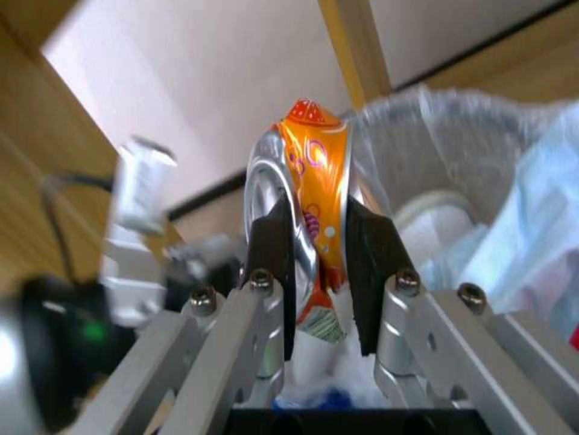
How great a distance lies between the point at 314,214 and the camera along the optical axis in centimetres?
12.9

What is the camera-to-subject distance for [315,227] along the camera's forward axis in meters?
0.129

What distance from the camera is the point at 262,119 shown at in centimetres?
99.3

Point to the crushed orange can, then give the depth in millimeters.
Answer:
(308,199), 129 millimeters
